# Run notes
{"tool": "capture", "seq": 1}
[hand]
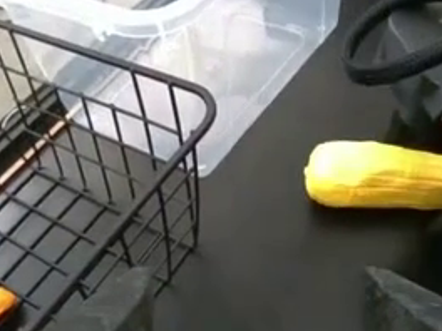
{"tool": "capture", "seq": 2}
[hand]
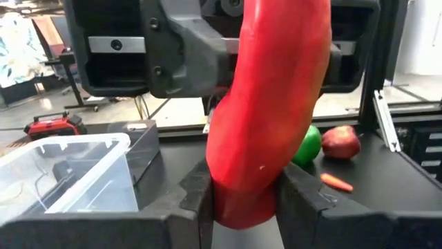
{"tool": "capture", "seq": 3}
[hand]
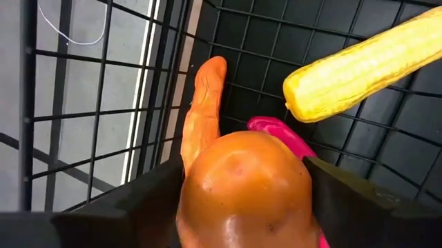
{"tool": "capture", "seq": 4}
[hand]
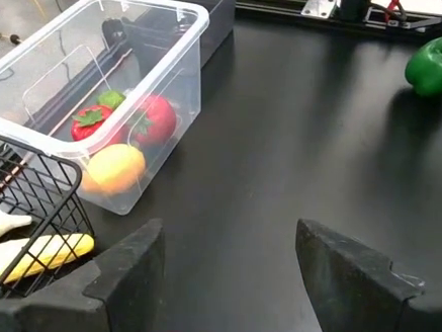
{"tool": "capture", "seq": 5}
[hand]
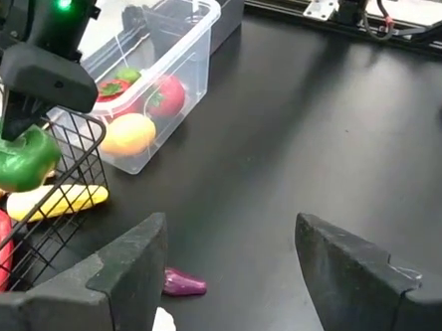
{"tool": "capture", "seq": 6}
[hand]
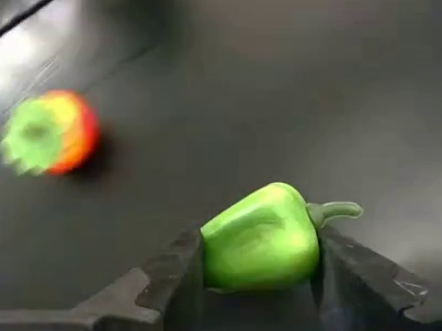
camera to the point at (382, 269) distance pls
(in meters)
The camera is separated from the point at (382, 269) by 0.072 meters.

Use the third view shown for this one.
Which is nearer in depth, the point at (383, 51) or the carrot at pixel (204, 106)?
Looking at the point at (383, 51) and the carrot at pixel (204, 106), what sits nearer the lens is the point at (383, 51).

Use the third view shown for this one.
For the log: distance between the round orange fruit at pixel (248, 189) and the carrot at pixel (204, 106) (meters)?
The estimated distance from the carrot at pixel (204, 106) to the round orange fruit at pixel (248, 189) is 0.100 meters.

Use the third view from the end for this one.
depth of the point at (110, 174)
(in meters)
The point at (110, 174) has a depth from the camera of 0.332 meters.

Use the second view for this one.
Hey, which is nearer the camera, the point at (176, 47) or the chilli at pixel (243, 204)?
Comparing the point at (176, 47) and the chilli at pixel (243, 204), the smaller distance from the camera belongs to the chilli at pixel (243, 204).

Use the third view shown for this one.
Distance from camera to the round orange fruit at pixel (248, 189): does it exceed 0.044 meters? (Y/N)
Y

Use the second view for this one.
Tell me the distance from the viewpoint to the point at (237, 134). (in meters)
The distance from the camera to the point at (237, 134) is 0.074 meters.

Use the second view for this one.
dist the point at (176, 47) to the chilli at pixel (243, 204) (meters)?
The actual distance between the point at (176, 47) and the chilli at pixel (243, 204) is close to 0.085 meters.

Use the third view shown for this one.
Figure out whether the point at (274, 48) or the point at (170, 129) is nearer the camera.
From the camera's viewpoint, the closer of the point at (170, 129) and the point at (274, 48) is the point at (274, 48).

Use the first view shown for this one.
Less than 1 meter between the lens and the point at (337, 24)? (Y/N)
Y

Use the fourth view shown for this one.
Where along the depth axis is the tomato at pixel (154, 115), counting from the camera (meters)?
The range from the camera to the tomato at pixel (154, 115) is 0.366 meters.

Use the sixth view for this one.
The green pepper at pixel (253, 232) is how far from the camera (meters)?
The camera is separated from the green pepper at pixel (253, 232) by 0.089 meters.

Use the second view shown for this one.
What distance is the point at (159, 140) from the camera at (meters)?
The distance from the camera to the point at (159, 140) comes out to 0.666 meters.

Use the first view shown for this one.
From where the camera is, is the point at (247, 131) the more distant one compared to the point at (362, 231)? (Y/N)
Y

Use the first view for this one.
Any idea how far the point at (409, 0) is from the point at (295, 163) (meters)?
The vector from the point at (409, 0) to the point at (295, 163) has a length of 0.141 meters.

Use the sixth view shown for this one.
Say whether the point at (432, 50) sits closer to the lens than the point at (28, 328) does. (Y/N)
N

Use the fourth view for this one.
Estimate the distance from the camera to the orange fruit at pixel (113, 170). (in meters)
The orange fruit at pixel (113, 170) sits 0.333 meters from the camera.

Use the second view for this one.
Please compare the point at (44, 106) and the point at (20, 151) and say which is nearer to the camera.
Depth-wise, of the point at (44, 106) and the point at (20, 151), the nearer is the point at (20, 151).

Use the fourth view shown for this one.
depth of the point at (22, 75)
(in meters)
The range from the camera to the point at (22, 75) is 0.374 meters.

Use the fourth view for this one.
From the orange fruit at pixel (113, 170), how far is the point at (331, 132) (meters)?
The point at (331, 132) lies at a distance from the orange fruit at pixel (113, 170) of about 0.298 meters.

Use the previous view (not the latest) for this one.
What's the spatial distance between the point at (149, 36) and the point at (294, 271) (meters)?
Measured in 3D, the distance from the point at (149, 36) to the point at (294, 271) is 0.445 meters.

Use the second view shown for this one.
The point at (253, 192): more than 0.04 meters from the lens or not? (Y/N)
Y

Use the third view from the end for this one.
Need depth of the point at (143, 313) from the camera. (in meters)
The camera sees the point at (143, 313) at a depth of 0.078 meters.

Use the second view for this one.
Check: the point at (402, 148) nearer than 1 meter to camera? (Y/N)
Y

